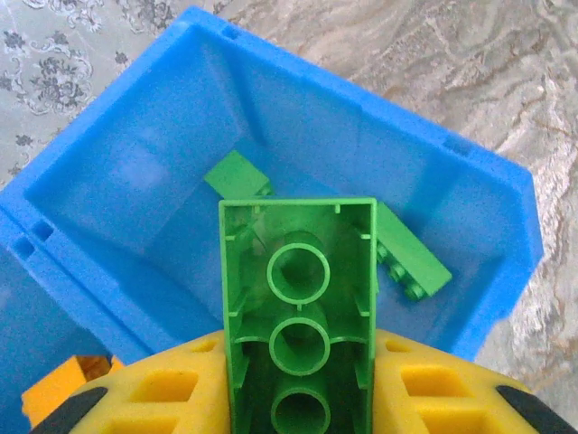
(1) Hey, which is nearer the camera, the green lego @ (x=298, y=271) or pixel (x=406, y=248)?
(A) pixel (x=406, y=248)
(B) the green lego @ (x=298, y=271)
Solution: (B) the green lego @ (x=298, y=271)
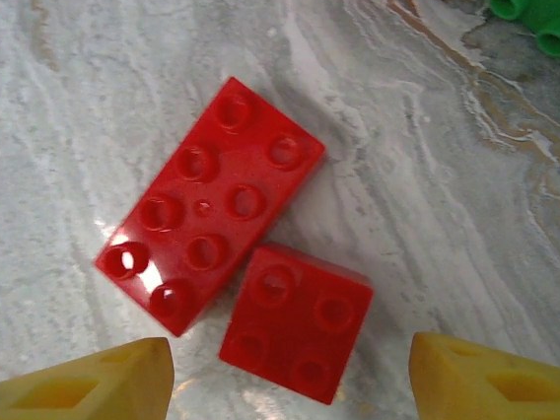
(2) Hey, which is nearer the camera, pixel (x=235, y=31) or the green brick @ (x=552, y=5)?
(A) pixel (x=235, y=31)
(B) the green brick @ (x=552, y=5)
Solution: (B) the green brick @ (x=552, y=5)
